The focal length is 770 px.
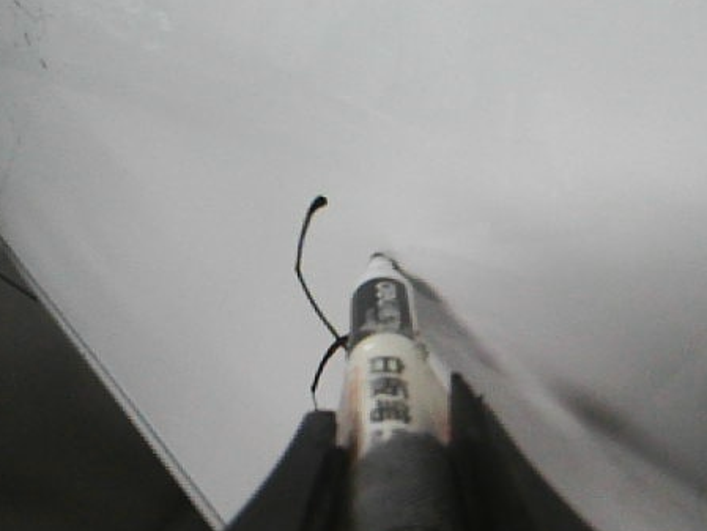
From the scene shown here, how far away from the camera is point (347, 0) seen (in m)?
0.179

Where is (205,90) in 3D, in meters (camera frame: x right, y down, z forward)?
(-0.047, -0.056, 0.249)

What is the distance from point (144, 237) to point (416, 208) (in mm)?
195

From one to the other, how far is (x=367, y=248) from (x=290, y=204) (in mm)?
36

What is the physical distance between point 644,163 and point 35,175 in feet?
1.392

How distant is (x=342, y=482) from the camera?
9.1 centimetres

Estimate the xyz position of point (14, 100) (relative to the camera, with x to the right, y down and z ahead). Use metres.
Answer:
(-0.187, -0.092, 0.440)

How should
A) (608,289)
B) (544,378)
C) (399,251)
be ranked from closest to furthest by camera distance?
(608,289) → (544,378) → (399,251)

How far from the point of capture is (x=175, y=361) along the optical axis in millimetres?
388

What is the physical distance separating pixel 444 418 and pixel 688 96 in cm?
6.4

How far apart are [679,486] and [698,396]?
0.87 inches

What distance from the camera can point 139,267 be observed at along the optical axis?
37.4cm

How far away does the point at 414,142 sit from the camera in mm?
178

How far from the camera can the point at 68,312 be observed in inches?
23.20

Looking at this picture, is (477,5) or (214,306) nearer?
(477,5)

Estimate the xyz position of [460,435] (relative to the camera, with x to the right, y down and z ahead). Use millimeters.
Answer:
(14, 22, 99)

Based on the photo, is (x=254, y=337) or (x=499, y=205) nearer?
(x=499, y=205)

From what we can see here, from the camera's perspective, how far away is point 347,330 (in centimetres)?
23.4

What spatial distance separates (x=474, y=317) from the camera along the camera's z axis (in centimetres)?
18.3

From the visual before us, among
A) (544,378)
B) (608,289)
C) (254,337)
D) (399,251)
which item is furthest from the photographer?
(254,337)

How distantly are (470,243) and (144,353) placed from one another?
0.993 feet

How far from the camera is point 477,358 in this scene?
0.187 meters
